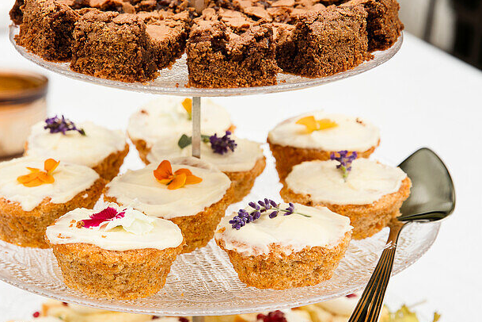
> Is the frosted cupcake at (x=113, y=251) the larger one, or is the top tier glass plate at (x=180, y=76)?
the top tier glass plate
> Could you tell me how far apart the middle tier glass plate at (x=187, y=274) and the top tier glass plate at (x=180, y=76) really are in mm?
~118 millimetres
